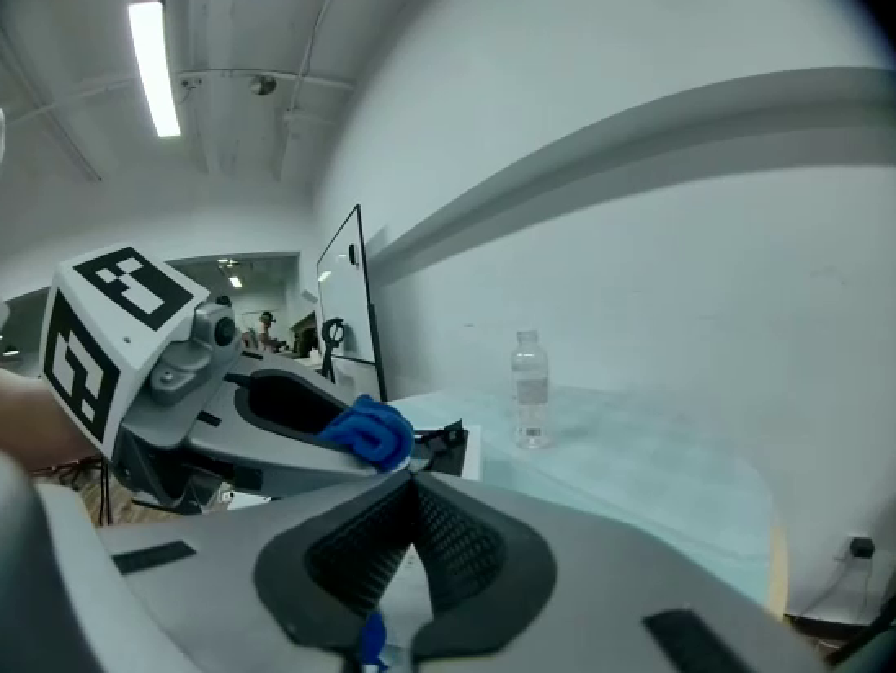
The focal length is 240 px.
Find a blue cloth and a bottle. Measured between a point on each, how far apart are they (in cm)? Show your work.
Blue cloth: at (372, 428), depth: about 12.7 cm
Bottle: at (527, 358), depth: about 43.7 cm
Gap in the image plane: about 23.3 cm
Depth gap = 43.7 - 12.7 = 31.0 cm
Distance = sqrt(gap in the image plane^2 + depth gap^2) = sqrt(23.3^2 + 31.0^2) = 38.8 cm
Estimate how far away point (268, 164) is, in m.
2.48
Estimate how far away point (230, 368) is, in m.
0.13
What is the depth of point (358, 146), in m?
1.51
